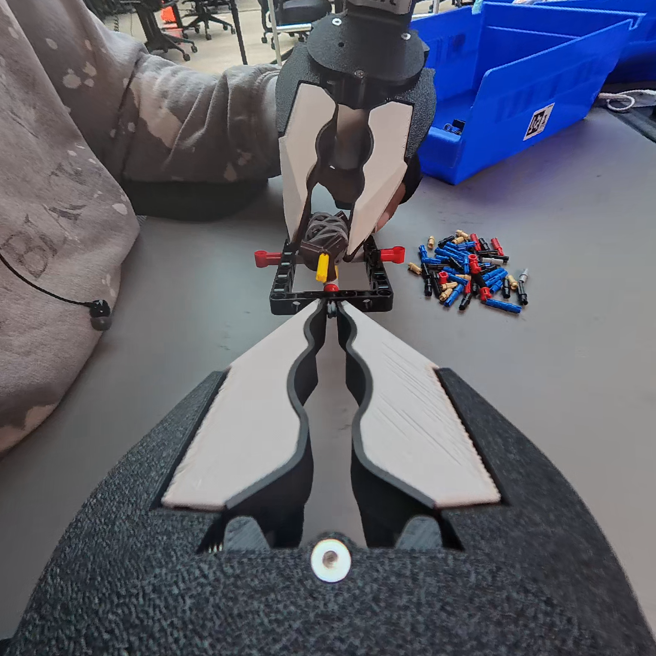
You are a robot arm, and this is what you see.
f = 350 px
> depth from camera for point (422,82)
Measure in cm. No need to be exact. Format: JSON
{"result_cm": 22}
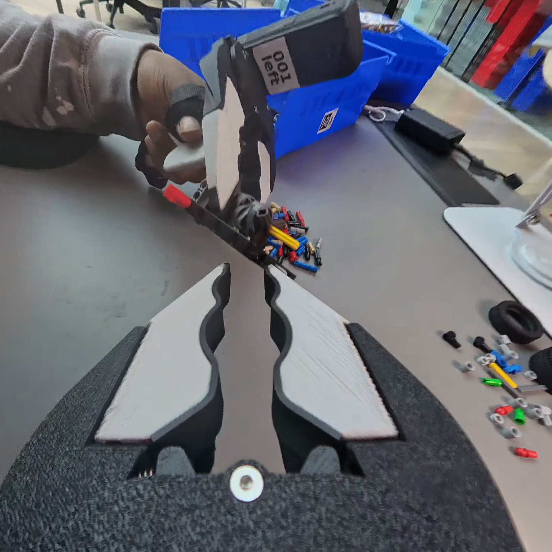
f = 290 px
> depth from camera for point (266,328)
Measure in cm. No need to be exact. Format: JSON
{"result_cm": 23}
